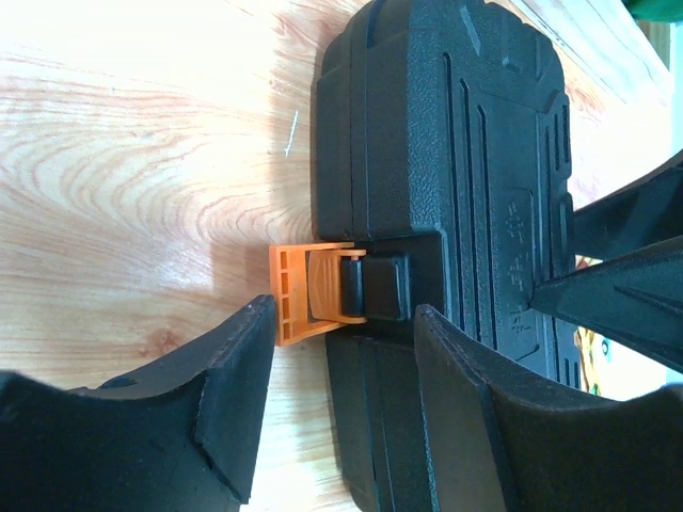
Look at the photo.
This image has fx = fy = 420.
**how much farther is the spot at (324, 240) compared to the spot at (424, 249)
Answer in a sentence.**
Behind the spot at (424, 249), at a greater camera distance, sits the spot at (324, 240), by 1.2 inches.

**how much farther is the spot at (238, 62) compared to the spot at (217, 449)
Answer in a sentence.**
Behind the spot at (217, 449), at a greater camera distance, sits the spot at (238, 62), by 3.4 inches.

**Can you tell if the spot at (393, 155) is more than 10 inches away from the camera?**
no

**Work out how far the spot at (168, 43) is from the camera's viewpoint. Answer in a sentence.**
The photo places the spot at (168, 43) at a depth of 6.0 inches.

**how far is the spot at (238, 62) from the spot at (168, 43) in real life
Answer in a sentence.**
The real-world distance between the spot at (168, 43) and the spot at (238, 62) is approximately 1.1 inches.

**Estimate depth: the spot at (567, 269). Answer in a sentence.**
The depth at the spot at (567, 269) is 8.8 inches.

